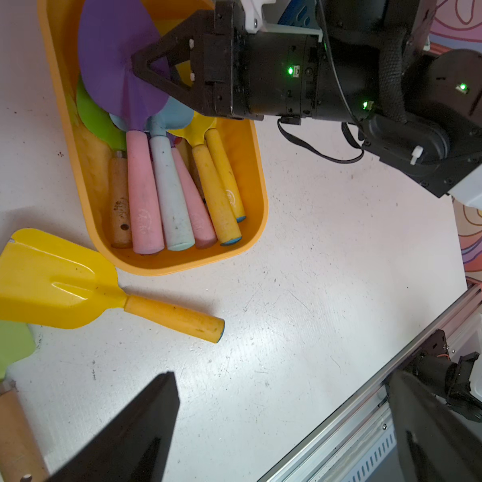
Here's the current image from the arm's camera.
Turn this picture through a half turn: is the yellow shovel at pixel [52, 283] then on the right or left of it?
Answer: Right
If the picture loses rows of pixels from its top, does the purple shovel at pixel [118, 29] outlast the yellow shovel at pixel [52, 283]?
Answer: No
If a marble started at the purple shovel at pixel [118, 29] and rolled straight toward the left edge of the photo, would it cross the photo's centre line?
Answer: No
